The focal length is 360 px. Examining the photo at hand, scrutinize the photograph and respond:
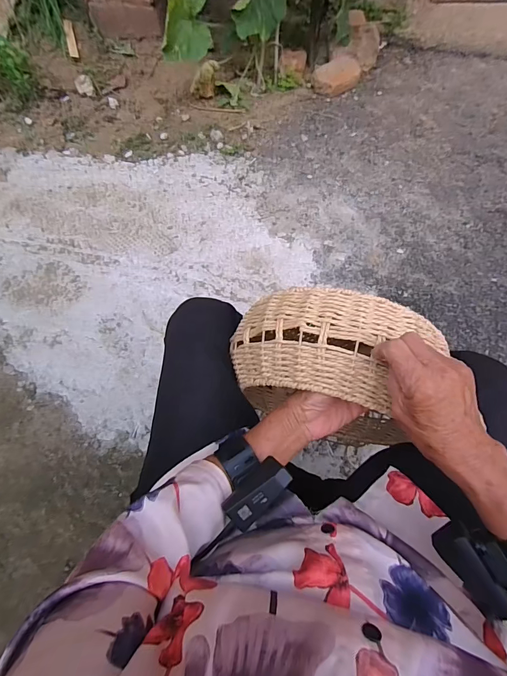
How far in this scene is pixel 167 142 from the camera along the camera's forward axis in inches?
55.88

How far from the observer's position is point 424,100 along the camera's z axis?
1485mm

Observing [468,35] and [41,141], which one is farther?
[468,35]

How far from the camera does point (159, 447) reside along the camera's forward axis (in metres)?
0.46

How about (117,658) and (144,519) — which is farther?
(144,519)

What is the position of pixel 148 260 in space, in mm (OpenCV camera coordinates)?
(-335, -246, 1135)

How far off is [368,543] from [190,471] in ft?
0.60

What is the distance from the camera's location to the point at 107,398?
939 mm

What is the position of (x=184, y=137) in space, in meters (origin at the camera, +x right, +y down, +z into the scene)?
(-0.275, -0.799, 1.422)

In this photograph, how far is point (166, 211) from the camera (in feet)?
4.06

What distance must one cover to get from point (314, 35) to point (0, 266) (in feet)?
5.24

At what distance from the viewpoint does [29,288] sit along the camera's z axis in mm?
1106

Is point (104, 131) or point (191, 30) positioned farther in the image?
point (104, 131)

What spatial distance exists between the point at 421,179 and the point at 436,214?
6.66 inches

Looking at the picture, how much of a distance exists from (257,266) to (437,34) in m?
1.63

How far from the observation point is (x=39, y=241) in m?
1.18

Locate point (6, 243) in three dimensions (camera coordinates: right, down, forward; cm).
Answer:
(-80.9, -31.0, 117.0)

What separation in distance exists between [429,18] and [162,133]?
1.47 m

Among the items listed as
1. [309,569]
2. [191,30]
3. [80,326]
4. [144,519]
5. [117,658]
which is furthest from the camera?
[191,30]

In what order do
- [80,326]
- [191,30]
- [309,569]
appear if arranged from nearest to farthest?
[309,569], [80,326], [191,30]

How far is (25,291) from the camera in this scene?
110.2 cm

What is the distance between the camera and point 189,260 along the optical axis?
113.9cm

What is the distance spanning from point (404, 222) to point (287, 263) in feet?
1.44
